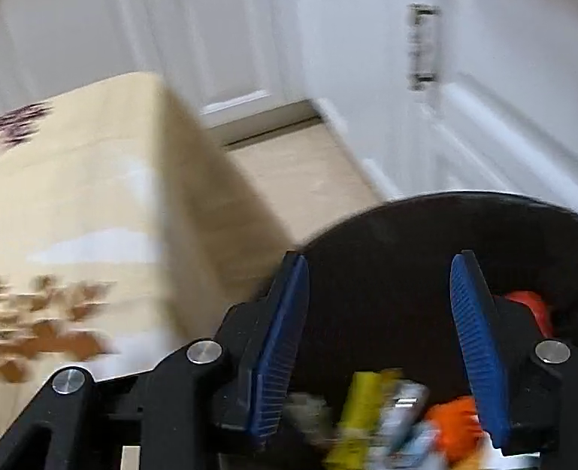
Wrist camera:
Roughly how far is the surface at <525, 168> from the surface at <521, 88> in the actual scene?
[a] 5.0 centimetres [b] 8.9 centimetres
b

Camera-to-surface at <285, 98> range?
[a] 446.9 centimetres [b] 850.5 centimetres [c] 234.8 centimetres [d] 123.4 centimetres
d

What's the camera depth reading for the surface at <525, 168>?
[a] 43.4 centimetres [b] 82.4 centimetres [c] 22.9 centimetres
a

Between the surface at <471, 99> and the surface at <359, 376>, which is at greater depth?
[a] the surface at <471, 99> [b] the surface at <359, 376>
a

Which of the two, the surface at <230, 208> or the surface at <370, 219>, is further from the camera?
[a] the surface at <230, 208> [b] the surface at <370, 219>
a

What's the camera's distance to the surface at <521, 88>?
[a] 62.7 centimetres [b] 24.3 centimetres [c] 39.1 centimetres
c

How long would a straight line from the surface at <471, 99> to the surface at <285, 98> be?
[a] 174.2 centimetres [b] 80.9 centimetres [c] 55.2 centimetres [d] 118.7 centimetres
b

